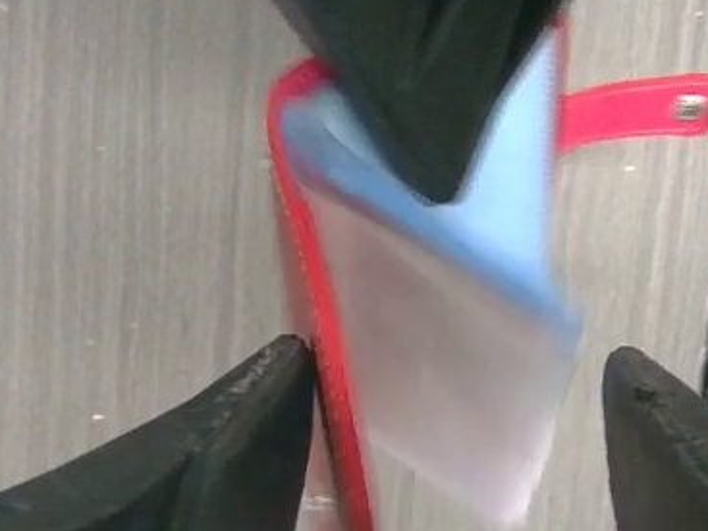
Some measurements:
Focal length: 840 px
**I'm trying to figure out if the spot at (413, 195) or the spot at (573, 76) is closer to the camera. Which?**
The spot at (413, 195) sits closer.

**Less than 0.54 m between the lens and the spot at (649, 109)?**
yep

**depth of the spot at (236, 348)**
0.409 m from the camera.

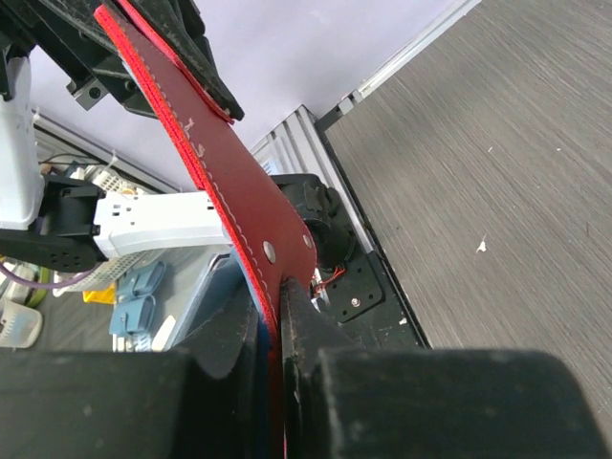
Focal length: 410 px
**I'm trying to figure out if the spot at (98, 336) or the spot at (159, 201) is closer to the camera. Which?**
The spot at (159, 201) sits closer.

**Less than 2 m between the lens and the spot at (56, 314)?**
nope

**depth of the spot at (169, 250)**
0.841 m from the camera.

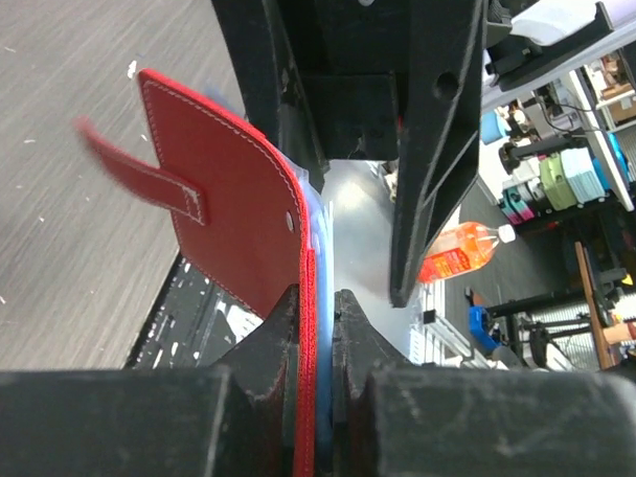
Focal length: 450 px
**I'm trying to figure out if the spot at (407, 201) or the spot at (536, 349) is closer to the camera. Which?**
The spot at (407, 201) sits closer.

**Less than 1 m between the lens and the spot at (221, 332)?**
yep

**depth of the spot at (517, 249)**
4.875 m from the camera.

